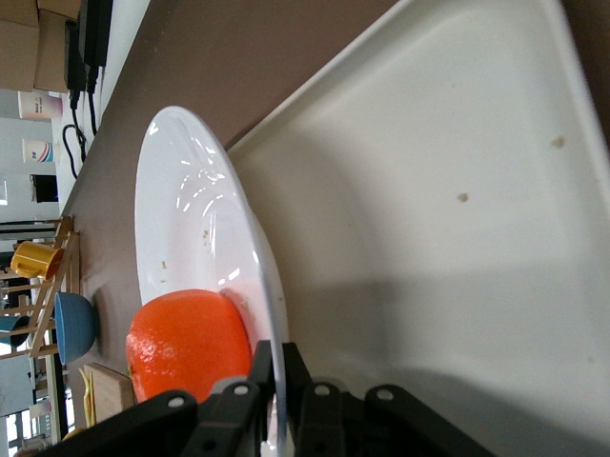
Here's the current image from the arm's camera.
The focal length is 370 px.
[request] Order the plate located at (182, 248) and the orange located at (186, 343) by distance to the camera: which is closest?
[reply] The orange
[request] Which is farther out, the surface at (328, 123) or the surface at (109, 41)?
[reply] The surface at (109, 41)
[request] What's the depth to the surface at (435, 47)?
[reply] Around 13 cm
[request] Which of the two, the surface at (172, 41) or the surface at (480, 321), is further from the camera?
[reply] The surface at (172, 41)
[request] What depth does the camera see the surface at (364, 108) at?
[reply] Around 15 cm
